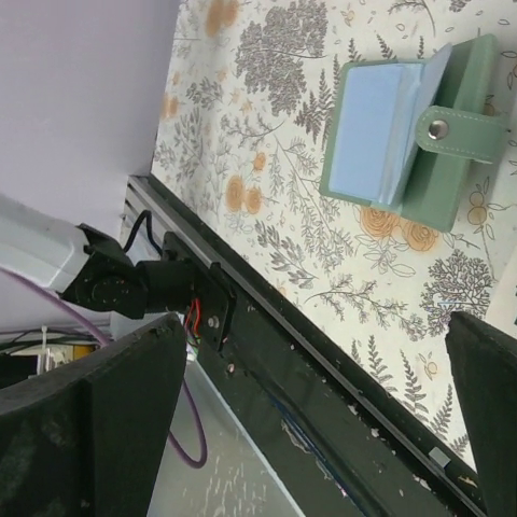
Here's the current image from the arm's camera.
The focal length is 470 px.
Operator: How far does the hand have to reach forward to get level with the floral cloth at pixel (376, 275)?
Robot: 0.132 metres.
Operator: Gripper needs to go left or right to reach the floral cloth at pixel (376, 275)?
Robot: Right.
